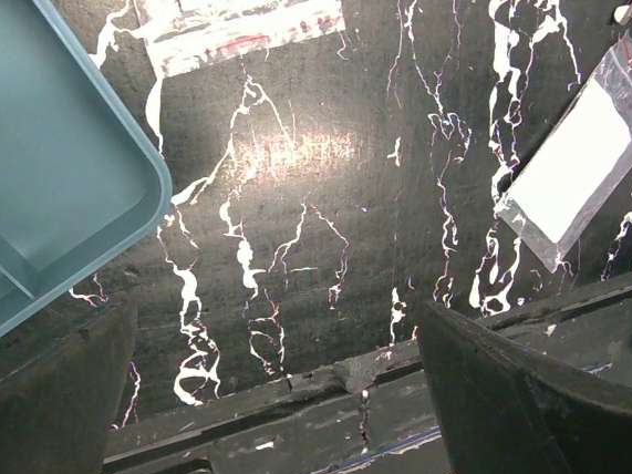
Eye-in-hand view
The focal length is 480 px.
**Question:** Are the camera and the spot at pixel column 361, row 263 less than 20 centimeters apart? Return a boolean.
**Answer:** False

**Question:** Let me know the depth of the spot at pixel column 175, row 416. Give it in cm.
**Answer:** 27.3 centimeters.

**Question:** Give me the depth of the spot at pixel column 365, row 460. Give it in cm.
**Answer:** 35.6 centimeters.

**Question:** Report the depth value at the spot at pixel column 226, row 424. Give it in cm.
**Answer:** 29.5 centimeters.

**Question:** Which has the larger distance to the camera, the spot at pixel column 249, row 446 or the spot at pixel column 281, row 166?
**Answer:** The spot at pixel column 249, row 446.

**Question:** Tell me the distance from the viewpoint to the spot at pixel column 334, row 381. Give it in cm.
**Answer:** 32.0 centimeters.

